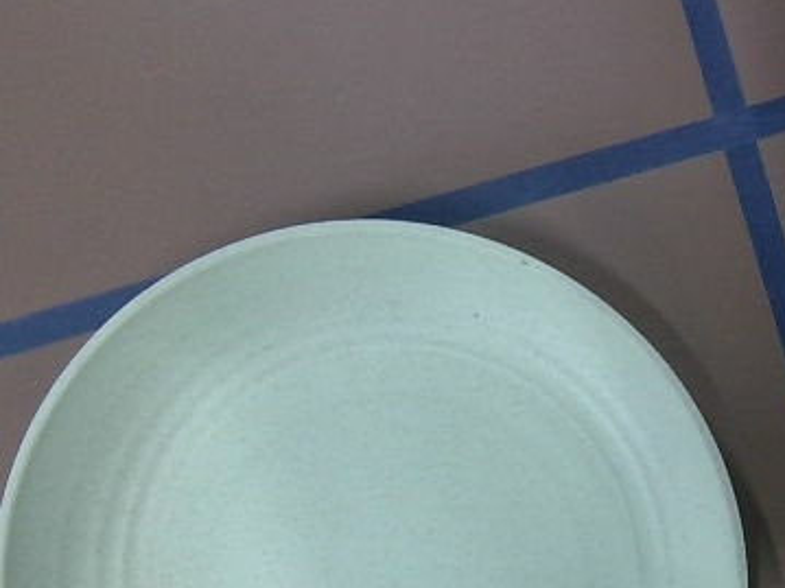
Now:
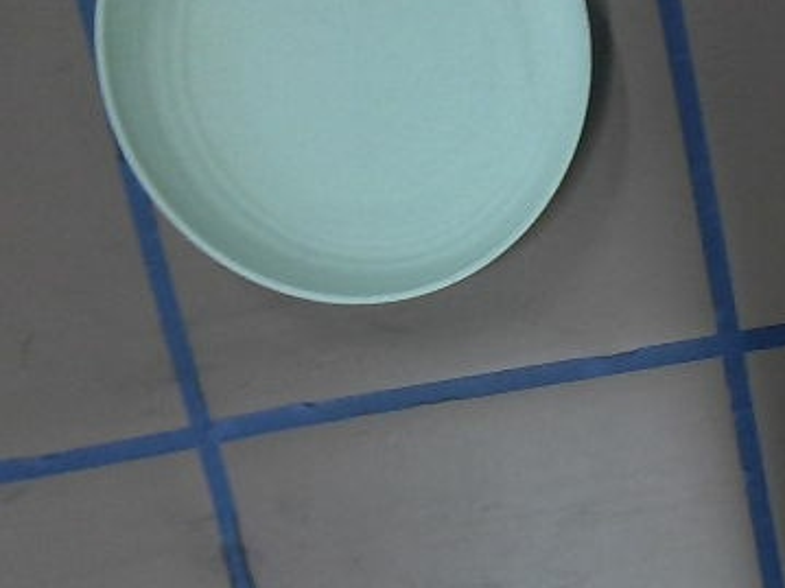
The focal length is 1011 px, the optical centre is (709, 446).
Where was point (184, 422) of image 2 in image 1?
out of view
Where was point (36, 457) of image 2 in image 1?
out of view
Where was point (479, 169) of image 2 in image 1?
out of view
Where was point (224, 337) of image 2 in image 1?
out of view
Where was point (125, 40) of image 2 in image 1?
out of view
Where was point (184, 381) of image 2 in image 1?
out of view
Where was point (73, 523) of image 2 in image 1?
out of view
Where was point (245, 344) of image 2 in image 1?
out of view
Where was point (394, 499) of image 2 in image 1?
out of view
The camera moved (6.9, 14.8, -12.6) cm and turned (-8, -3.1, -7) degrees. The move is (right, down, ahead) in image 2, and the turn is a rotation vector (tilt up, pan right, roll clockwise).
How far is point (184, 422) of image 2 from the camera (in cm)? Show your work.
Match in image 1: out of view, so can't triangulate
Depth by eye ≈ 45.4 cm
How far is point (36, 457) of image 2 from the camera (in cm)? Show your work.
Match in image 1: out of view, so can't triangulate
Depth by eye ≈ 45.8 cm
